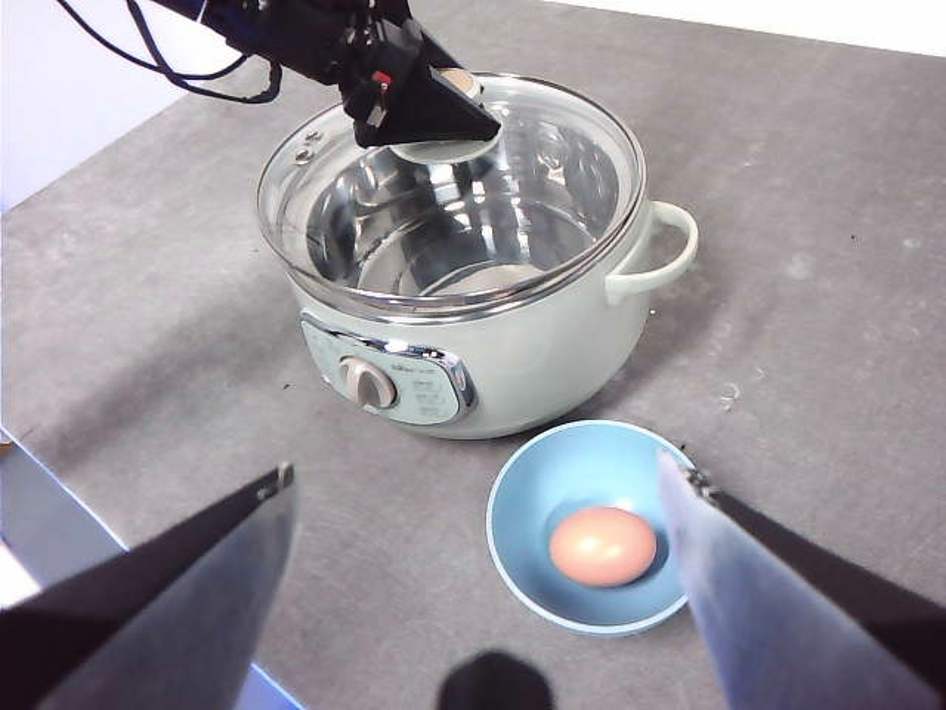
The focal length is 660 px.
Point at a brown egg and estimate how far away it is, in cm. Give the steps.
Location: (602, 543)
Opposite edges: (549, 546), (657, 546)
Span in the image = 657 − 549 = 108 px
True span ≈ 5.9 cm
Depth = focal length × true span ÷ span in the image = 660 × 5.9 ÷ 108 = 36.1 cm
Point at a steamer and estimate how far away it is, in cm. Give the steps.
Location: (532, 357)
Opposite edges: (301, 319), (646, 184)
Span in the image = √((646 − 301)² + (319 − 184)²) = 370 px
True span ≈ 22.0 cm
Depth = focal length × true span ÷ span in the image = 660 × 22.0 ÷ 370 = 39.2 cm
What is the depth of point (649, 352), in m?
0.48
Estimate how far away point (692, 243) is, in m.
0.38
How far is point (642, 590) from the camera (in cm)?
36.6
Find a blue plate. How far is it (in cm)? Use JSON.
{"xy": [510, 549], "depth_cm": 36.9}
